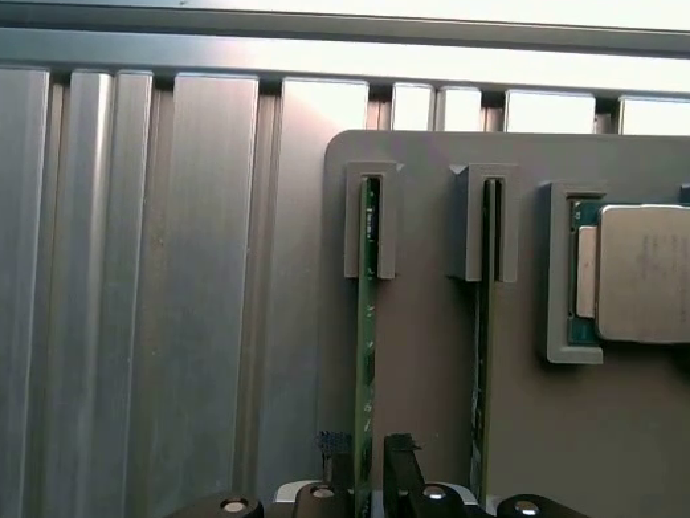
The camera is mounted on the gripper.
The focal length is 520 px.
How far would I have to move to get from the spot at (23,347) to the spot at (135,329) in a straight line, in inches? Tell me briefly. It's about 1.7 inches.
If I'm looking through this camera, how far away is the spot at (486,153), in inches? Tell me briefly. It's about 7.0 inches away.
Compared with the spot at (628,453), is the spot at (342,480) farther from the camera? No
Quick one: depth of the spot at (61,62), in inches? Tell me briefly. The spot at (61,62) sits about 7.5 inches away.
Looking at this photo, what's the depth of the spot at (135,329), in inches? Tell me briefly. About 7.5 inches from the camera.
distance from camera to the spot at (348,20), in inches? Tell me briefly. Roughly 7.3 inches from the viewpoint.
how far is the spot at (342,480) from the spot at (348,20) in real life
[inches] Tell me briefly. Roughly 6.0 inches.
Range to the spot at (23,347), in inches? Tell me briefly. Roughly 7.6 inches.
